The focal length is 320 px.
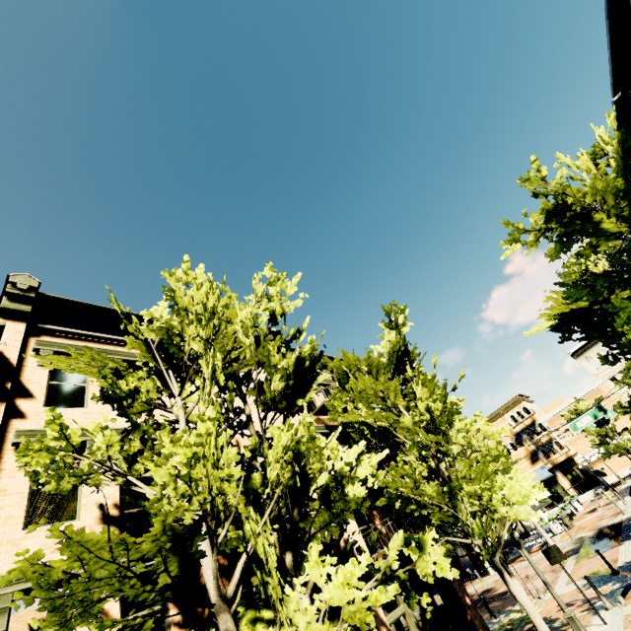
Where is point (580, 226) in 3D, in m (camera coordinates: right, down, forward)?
(7.56, -2.55, 9.01)

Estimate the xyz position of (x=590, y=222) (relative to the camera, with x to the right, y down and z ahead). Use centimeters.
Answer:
(764, -259, 877)

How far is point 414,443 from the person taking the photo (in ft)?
33.1

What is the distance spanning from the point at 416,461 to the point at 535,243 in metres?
8.12

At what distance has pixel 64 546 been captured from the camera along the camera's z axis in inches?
128

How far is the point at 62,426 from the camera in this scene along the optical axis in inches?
175

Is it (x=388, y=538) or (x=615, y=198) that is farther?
(x=388, y=538)

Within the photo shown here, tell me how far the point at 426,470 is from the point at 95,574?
33.5 ft

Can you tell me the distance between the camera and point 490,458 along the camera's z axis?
2681 cm

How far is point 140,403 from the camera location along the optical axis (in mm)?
6828

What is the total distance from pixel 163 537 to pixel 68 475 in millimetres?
2104

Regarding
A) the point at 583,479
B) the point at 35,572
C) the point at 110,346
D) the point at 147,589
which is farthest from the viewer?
the point at 583,479

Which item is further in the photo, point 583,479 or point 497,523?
point 583,479

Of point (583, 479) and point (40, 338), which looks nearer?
point (40, 338)

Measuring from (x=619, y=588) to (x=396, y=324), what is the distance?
12.1 m

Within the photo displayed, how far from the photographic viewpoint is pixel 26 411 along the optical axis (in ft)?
26.7

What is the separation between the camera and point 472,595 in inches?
899

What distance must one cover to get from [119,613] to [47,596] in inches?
186

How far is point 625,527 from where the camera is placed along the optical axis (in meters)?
17.8

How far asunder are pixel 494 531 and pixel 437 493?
254cm

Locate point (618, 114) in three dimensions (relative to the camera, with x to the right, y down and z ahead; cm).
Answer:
(1159, -767, 1206)

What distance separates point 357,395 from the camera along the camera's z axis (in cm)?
1188

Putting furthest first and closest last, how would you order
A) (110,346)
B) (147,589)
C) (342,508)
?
(110,346) > (342,508) > (147,589)
